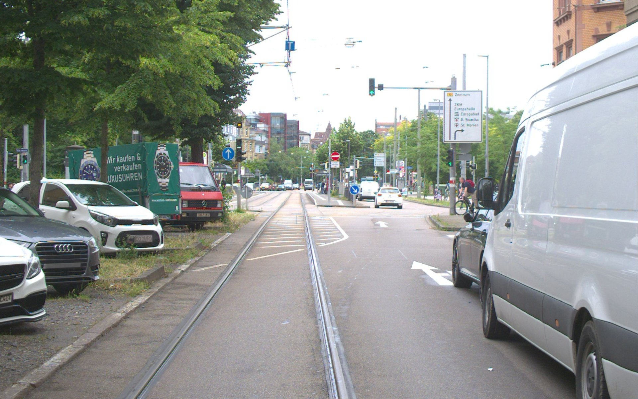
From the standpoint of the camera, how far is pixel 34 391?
8.07m

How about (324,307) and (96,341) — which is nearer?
(96,341)

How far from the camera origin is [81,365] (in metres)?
9.37

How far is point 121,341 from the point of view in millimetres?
10817

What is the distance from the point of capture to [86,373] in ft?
29.2

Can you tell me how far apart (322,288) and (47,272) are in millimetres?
5979

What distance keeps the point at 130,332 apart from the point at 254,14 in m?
20.1

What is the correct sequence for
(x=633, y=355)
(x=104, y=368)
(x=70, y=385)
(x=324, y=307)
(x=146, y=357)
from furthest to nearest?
(x=324, y=307)
(x=146, y=357)
(x=104, y=368)
(x=70, y=385)
(x=633, y=355)

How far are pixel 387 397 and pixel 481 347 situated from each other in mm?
2734

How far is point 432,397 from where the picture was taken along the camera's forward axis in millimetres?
8173

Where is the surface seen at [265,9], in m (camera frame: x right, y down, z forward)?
(-1.42, -5.04, 31.08)

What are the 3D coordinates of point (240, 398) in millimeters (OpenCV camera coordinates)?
(-535, 1414, 7974)

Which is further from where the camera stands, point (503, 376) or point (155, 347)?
point (155, 347)

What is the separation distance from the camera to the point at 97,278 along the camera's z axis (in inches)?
542

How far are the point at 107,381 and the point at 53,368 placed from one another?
1.72 feet

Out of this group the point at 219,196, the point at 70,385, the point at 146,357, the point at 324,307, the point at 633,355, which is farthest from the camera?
the point at 219,196

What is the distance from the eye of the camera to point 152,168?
2821cm

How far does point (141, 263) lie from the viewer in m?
17.9

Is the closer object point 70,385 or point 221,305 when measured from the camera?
point 70,385

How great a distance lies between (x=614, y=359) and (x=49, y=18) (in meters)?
13.0

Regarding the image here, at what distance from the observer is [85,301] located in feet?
44.4

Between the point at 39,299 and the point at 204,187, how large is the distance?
20491 mm

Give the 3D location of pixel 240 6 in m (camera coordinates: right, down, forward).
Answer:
(-2.04, -5.00, 30.41)
